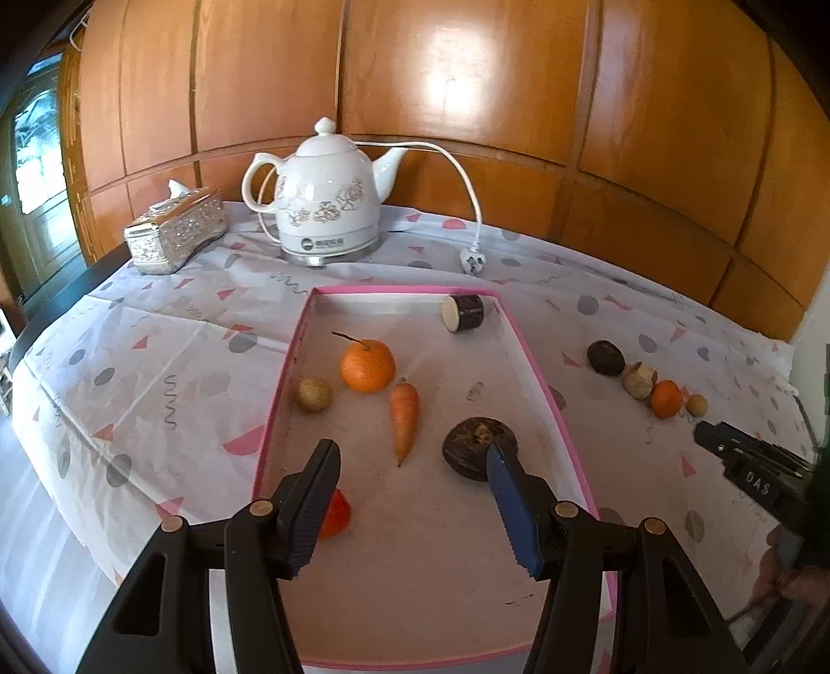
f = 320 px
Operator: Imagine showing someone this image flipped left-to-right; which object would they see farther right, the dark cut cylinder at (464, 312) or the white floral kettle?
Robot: the white floral kettle
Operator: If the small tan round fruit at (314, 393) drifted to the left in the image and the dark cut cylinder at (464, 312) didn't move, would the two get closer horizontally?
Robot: no
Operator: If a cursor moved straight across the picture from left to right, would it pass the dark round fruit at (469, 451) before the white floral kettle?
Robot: no
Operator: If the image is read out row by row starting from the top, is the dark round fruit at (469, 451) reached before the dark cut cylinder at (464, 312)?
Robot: no
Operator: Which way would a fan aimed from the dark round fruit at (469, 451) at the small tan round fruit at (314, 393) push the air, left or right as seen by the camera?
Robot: left
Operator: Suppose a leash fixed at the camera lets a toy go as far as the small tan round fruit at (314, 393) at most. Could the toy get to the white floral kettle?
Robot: no
